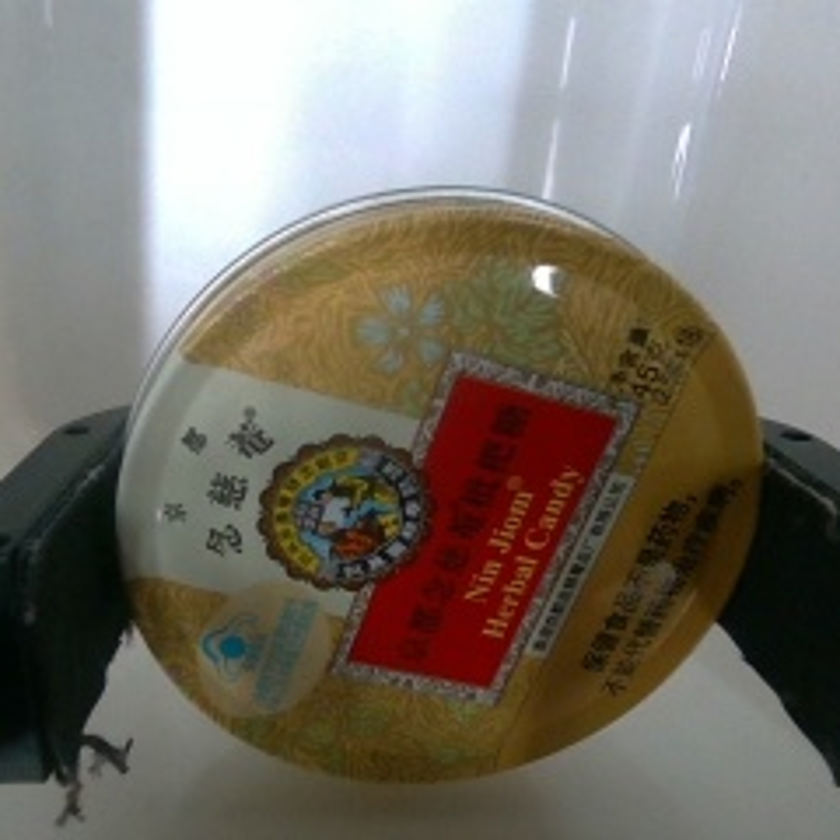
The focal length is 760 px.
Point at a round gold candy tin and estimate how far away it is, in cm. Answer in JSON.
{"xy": [442, 474], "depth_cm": 7.8}
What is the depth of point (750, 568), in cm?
8.7
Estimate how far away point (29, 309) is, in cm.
16.9
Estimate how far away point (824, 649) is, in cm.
7.6
